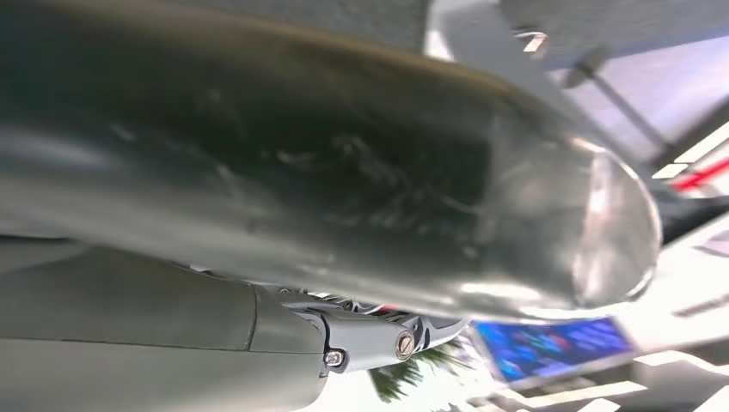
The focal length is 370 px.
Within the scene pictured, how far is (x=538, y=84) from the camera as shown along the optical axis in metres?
1.255
